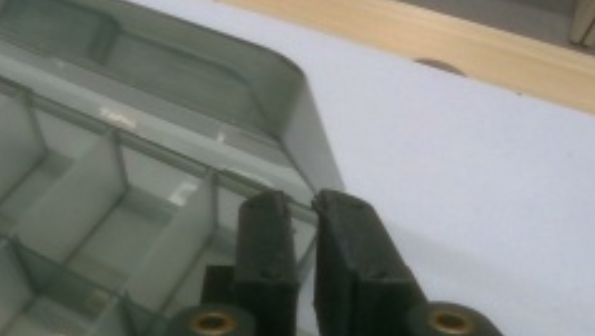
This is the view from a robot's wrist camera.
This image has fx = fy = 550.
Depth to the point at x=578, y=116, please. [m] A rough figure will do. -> 0.33m
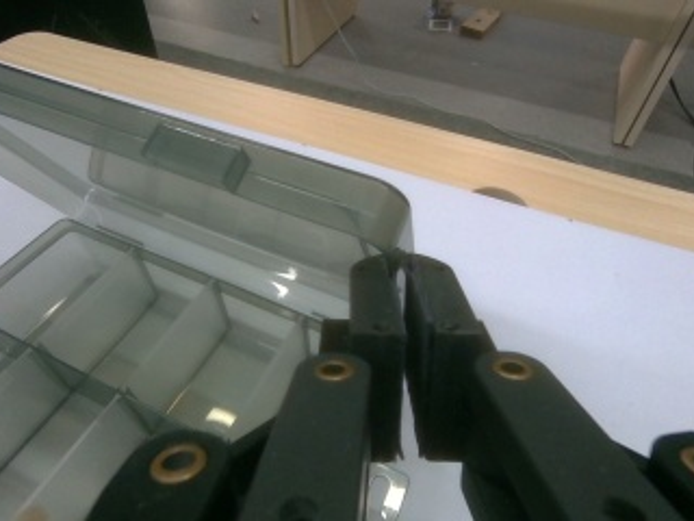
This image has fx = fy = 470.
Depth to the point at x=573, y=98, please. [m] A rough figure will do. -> 1.75m
